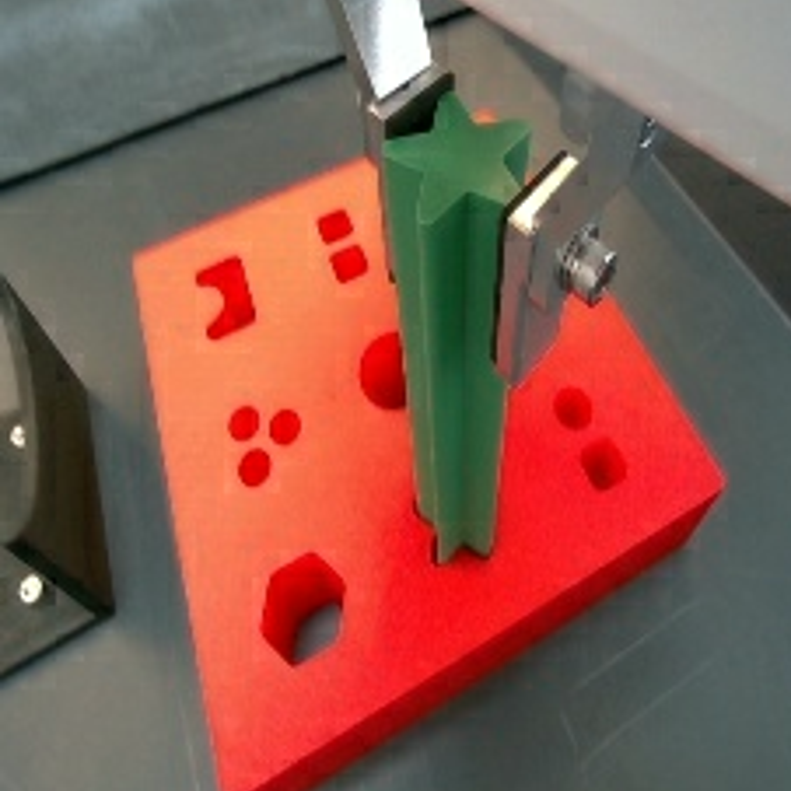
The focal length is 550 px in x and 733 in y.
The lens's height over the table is 0.269 m.
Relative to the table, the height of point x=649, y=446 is 0.049 m.
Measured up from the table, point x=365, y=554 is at 0.049 m.
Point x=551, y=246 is 0.190 m above the table.
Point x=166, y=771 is 0.000 m above the table.
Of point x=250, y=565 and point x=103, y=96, point x=250, y=565 is higher.
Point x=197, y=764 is 0.000 m above the table.
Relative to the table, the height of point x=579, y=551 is 0.048 m.
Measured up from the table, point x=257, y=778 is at 0.049 m.
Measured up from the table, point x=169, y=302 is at 0.048 m.
